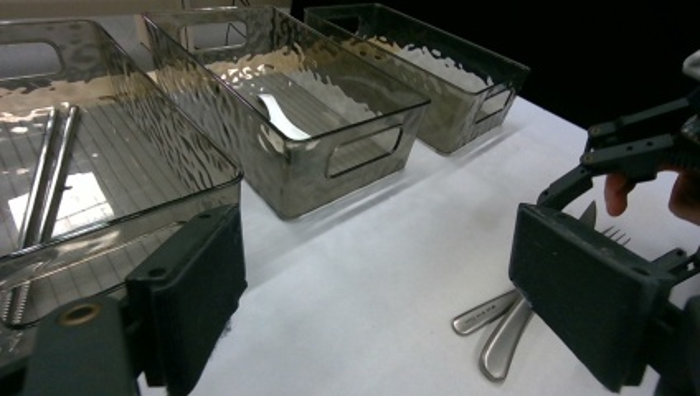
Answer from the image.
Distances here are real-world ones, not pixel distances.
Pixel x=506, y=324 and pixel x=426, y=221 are 0.104m apart.
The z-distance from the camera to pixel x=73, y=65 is 0.329m.
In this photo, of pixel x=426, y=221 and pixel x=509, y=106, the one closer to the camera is pixel x=426, y=221.
